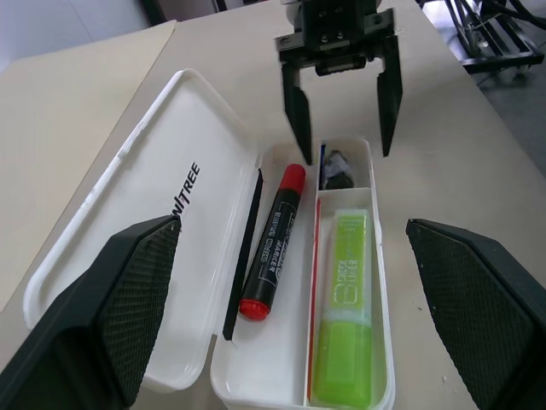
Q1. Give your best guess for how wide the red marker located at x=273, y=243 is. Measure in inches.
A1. 0.7 in

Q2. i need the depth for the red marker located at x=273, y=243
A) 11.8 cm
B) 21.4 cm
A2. B

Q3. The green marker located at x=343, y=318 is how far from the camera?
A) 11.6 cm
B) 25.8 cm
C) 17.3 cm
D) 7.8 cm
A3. C

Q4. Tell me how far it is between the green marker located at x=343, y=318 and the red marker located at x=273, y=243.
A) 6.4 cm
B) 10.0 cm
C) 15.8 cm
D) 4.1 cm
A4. A

